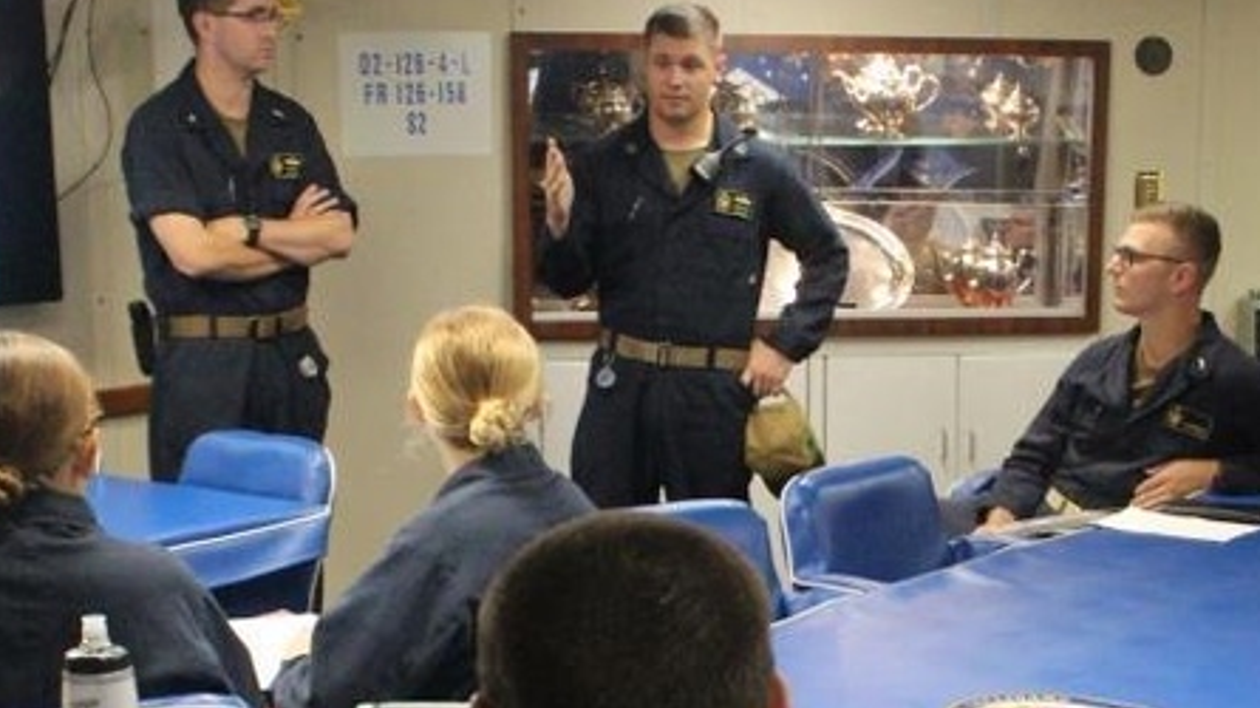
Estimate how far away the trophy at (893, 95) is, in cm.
679.7
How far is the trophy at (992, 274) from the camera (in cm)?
700.4
